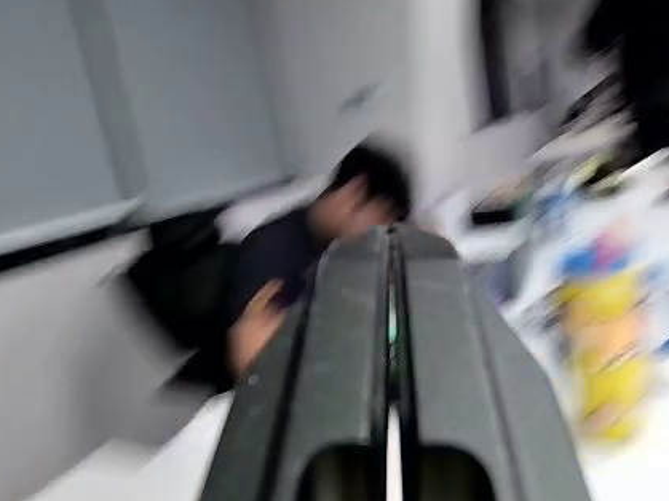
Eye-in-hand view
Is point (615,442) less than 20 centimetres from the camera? no
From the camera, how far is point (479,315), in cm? 6.7 centimetres
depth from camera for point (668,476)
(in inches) 18.5 inches
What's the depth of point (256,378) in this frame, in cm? 6.5 centimetres
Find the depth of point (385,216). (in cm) 114.1 centimetres
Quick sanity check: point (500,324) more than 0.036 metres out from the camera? yes
